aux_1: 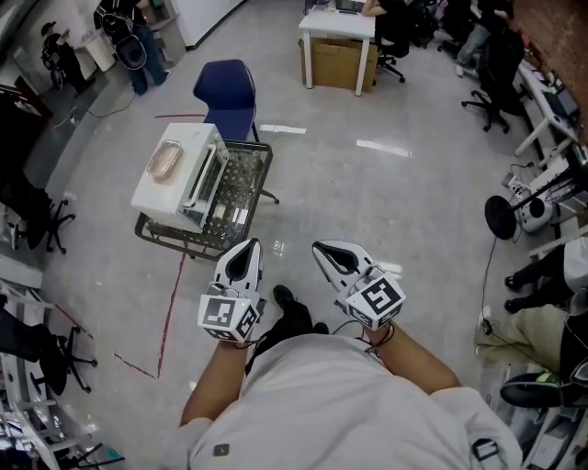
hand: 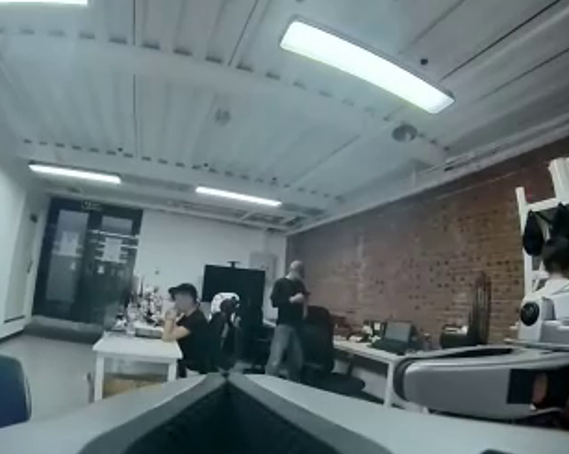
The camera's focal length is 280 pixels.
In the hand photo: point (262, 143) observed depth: 313 centimetres
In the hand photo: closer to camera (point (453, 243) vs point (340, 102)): point (340, 102)
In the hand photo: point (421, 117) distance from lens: 253 centimetres
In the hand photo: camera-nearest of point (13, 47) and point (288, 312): point (13, 47)
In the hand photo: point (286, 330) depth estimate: 328 centimetres
